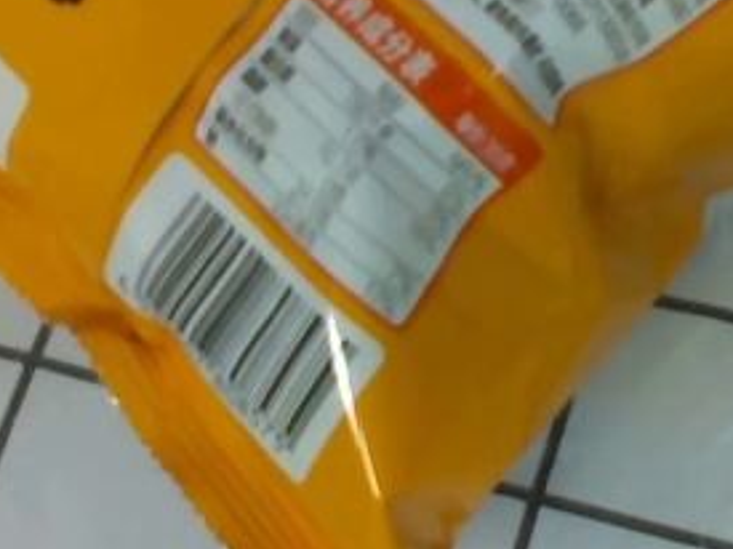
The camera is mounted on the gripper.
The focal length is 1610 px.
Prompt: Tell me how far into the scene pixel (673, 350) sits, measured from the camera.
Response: Roughly 27.1 centimeters.

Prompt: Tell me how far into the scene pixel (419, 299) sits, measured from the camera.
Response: Roughly 21.5 centimeters.

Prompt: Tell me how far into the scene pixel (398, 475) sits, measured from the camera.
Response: Roughly 21.4 centimeters.

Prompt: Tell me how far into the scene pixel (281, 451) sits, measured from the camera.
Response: Roughly 21.8 centimeters.

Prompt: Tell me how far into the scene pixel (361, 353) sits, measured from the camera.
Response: Roughly 21.4 centimeters.

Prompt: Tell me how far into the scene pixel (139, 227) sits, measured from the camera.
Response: Roughly 23.0 centimeters.

